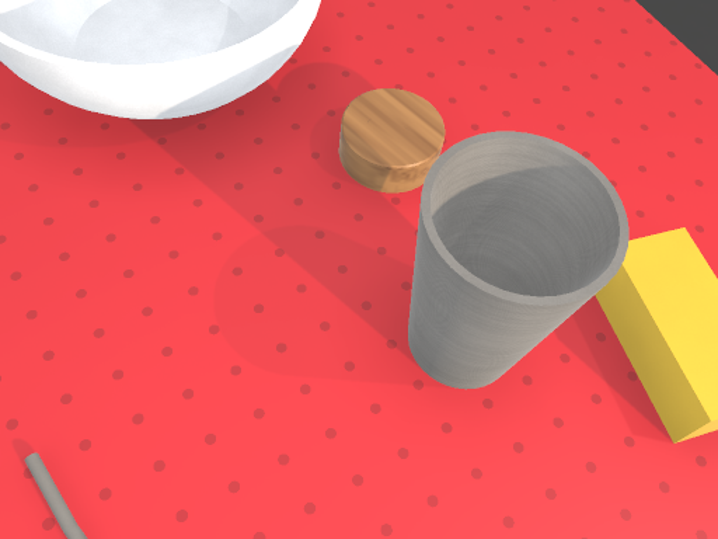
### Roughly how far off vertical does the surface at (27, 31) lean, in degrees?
42 degrees

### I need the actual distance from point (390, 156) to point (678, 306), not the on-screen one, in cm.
14.2 centimetres

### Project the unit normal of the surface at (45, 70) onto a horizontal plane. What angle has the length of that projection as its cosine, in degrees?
4 degrees

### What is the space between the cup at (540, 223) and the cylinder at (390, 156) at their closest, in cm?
5.5 centimetres

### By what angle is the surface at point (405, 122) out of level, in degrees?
0 degrees

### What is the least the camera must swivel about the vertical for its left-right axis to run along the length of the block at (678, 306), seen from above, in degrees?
73 degrees

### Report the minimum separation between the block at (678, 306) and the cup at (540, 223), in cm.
4.3 centimetres

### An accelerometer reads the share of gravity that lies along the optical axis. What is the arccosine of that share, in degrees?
31 degrees

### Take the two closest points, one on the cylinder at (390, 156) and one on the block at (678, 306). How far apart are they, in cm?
9.0 centimetres

